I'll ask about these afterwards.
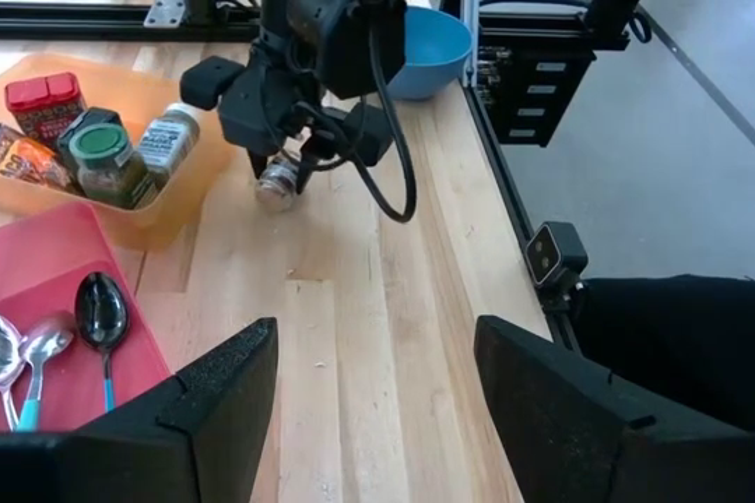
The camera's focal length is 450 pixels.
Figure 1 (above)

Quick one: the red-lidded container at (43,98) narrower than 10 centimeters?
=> Yes.
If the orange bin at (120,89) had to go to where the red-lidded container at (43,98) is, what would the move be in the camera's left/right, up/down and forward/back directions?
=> Left: 2.4 centimeters / down: 4.7 centimeters / back: 10.7 centimeters.
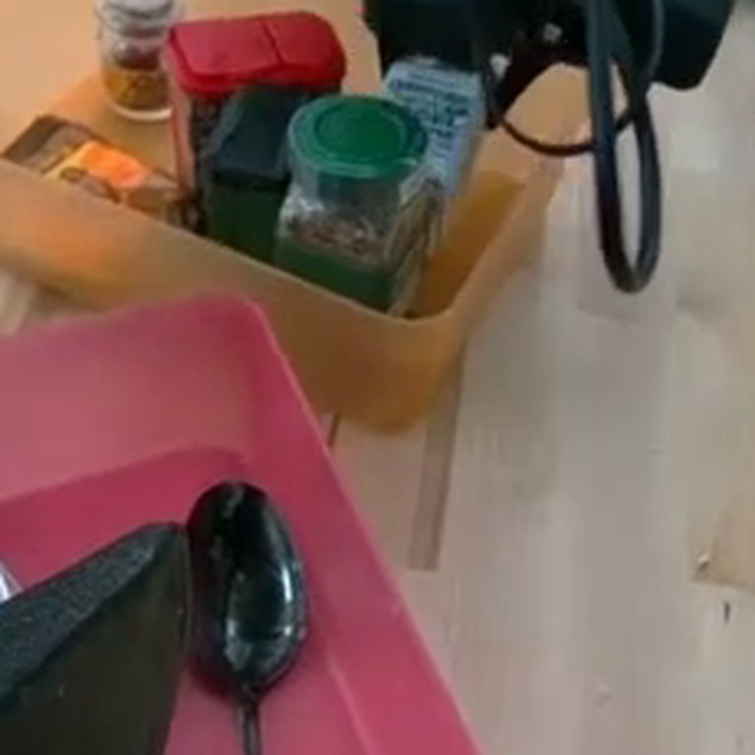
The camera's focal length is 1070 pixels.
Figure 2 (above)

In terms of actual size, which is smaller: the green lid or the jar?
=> The green lid.
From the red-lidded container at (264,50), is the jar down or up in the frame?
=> Down.
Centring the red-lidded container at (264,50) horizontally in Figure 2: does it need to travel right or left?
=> Right.
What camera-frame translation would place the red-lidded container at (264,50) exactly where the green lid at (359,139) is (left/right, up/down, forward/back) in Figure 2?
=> Right: 4.1 centimeters / down: 5.1 centimeters / back: 7.2 centimeters.
